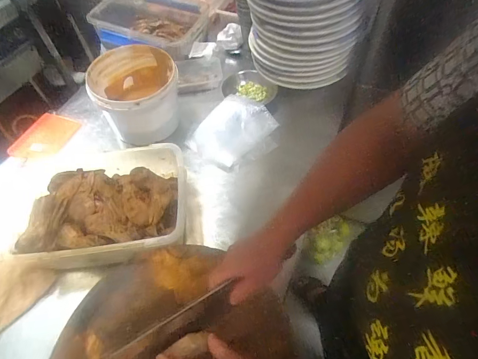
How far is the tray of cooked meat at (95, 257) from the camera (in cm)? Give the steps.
Endpoints: (16, 256), (186, 227)
Physical span: about 38.2 cm
Apparent span = sqrt((186 - 16)^2 + (256 - 227)^2) = 172 px
Focal length: about 320 px
Depth = focal length * physical span / apparent span = 320 * 38.2 / 172 = 71.1 cm
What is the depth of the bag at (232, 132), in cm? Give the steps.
Endpoints: (200, 160), (258, 102)
Physical span: about 23.0 cm
Apparent span = sqrt((258 - 200)^2 + (160 - 102)^2) = 82 px
Depth = focal length * physical span / apparent span = 320 * 23.0 / 82 = 89.8 cm
